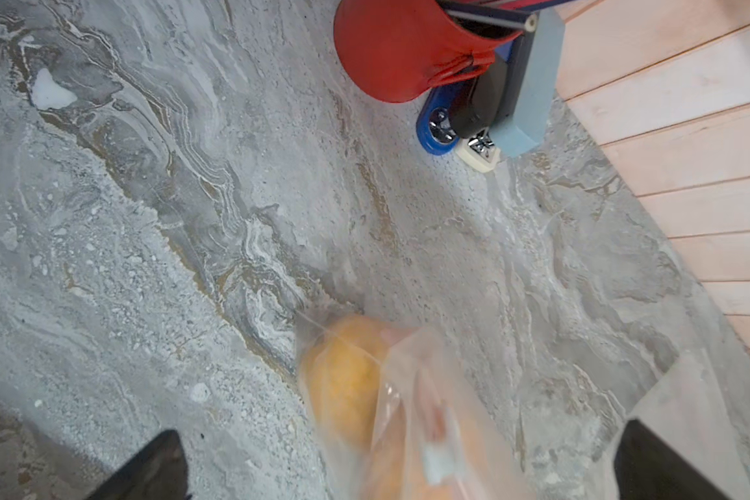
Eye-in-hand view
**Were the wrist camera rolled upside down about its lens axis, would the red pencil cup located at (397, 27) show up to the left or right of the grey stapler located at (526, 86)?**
Right

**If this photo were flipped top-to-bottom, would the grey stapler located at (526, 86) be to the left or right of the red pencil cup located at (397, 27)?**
Right

